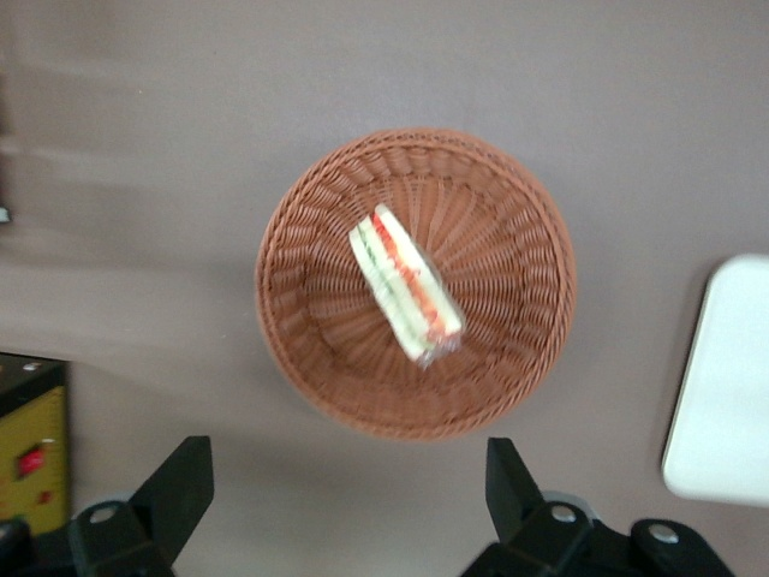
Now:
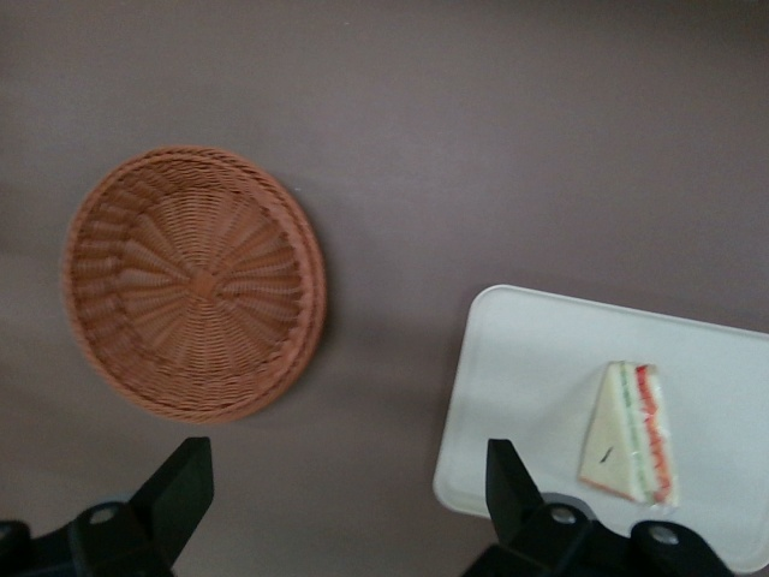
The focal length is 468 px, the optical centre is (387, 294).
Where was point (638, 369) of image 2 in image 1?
out of view
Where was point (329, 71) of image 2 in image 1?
[550, 24]
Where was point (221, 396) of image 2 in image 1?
[444, 408]
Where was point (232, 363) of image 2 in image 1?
[444, 370]
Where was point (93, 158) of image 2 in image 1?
[259, 147]
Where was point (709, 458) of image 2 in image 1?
out of view
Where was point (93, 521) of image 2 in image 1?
on the gripper
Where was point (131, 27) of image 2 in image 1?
out of view
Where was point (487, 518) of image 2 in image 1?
[715, 500]
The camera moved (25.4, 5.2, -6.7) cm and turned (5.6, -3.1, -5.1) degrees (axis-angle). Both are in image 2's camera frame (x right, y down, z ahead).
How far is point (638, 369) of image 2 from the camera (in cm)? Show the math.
Match in image 1: out of view, so can't triangulate
Depth by eye ≈ 49.8 cm
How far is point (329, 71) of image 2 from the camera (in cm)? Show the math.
Match in image 1: (550, 24)
Lens distortion: small
Without the rotation = (550, 24) rotated by (-5.6, 3.1, 5.1) degrees = (591, 93)
Shift in x = 591 - 329 = 262 px
Pixels from centre = 591 - 387 = 204 px
Depth = (focal length * move right - pixels from centre * move ahead) / shift = (468 * 25.4 - 204 * (-6.7)) / 262 = (11887.2 - (-1366.8)) / 262 = 13254 / 262 = 50.6 cm
